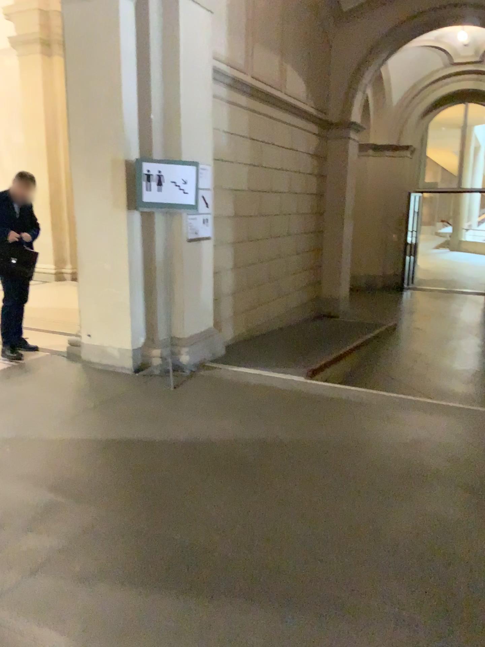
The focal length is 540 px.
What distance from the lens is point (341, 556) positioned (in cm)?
234

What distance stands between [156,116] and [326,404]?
2713 mm

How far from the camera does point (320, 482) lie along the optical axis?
9.67 feet

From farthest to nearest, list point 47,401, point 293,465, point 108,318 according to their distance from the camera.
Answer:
point 108,318
point 47,401
point 293,465

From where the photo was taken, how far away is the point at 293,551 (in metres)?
2.37

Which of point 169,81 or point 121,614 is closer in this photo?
point 121,614

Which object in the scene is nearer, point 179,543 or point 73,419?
point 179,543

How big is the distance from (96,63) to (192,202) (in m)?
1.34

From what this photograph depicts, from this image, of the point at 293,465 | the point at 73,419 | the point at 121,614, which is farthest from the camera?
the point at 73,419

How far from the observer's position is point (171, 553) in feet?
7.68

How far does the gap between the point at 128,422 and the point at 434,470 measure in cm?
200

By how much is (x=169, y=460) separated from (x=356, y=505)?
1111mm

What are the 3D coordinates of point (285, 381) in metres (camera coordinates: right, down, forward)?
(0.36, 0.51, 4.55)

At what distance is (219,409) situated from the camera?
3.97 meters

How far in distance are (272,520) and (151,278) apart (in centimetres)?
271

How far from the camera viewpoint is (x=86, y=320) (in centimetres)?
490

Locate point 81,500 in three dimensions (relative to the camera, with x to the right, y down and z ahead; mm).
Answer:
(-828, 910, 2736)

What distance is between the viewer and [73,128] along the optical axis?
14.8ft

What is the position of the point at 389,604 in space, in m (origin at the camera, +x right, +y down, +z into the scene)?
(0.56, 1.09, 2.07)

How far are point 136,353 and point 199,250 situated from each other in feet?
3.55

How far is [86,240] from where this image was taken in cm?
466

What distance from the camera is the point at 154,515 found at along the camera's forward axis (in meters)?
2.62

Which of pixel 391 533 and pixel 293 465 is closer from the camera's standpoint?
pixel 391 533
